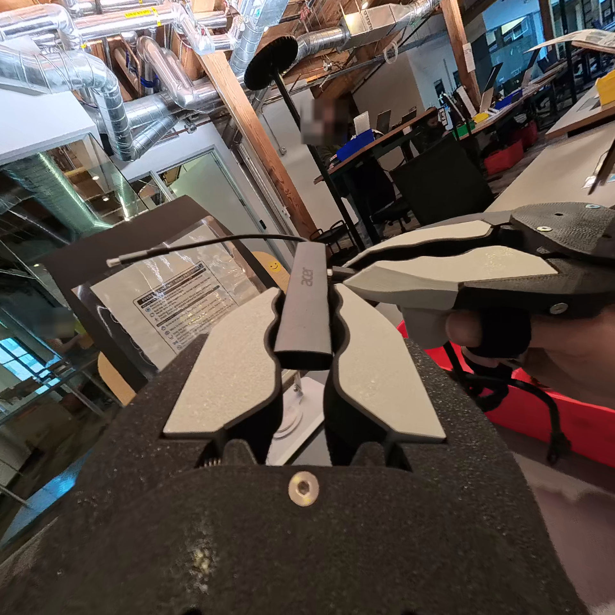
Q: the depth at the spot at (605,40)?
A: about 130.6 cm
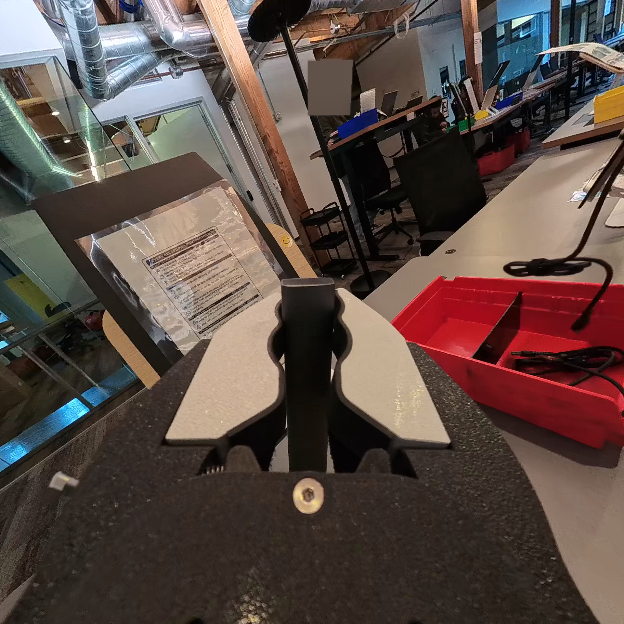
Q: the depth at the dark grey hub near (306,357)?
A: about 11.5 cm
